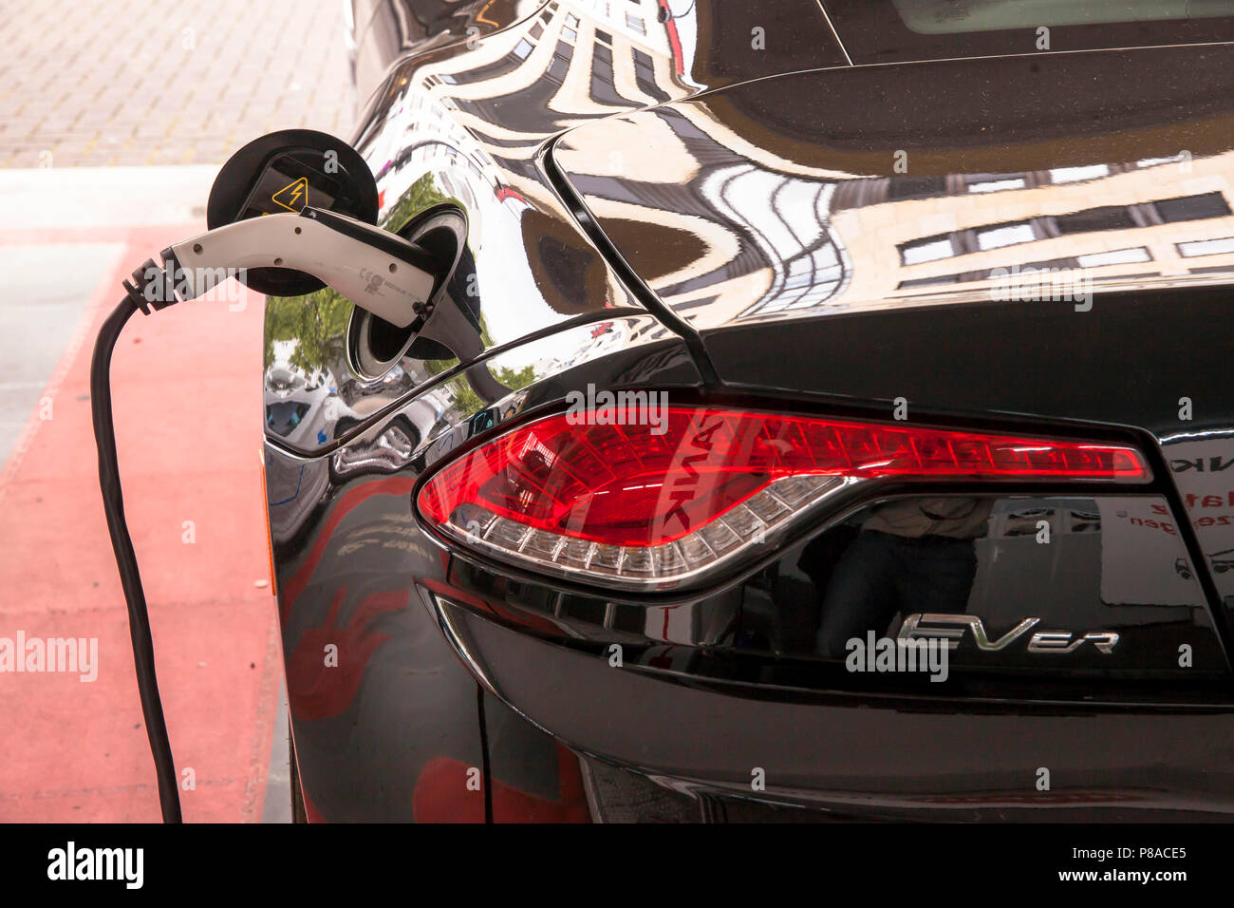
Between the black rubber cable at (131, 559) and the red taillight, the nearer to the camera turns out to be the red taillight.
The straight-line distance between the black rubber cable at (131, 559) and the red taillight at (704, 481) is 0.65 m.
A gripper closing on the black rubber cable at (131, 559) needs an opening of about 0.02 m.
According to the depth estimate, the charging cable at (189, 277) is 1.37 m from the camera.
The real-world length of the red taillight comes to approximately 0.51 m.
